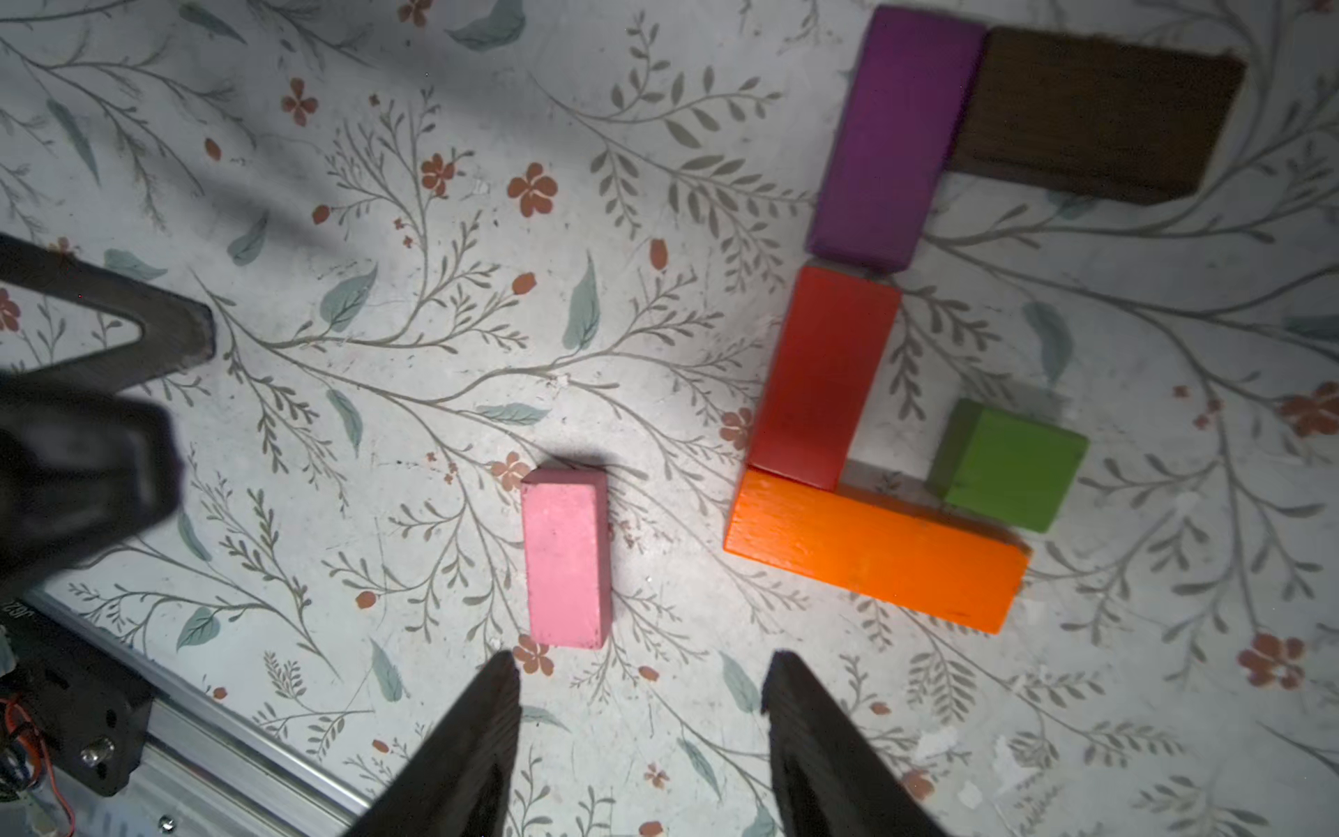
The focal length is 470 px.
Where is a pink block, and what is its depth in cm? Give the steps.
Position in the image: (568, 557)
Opposite edges: (525, 560), (610, 555)
Apparent span = √((610 - 525)² + (560 - 555)²) = 85 px
Physical span ≈ 3.1 cm
Distance from the camera = focal length × physical span / apparent span = 470 × 3.1 / 85 = 17.1 cm
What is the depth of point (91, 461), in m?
0.045
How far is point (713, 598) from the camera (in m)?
0.178
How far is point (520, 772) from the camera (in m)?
0.207
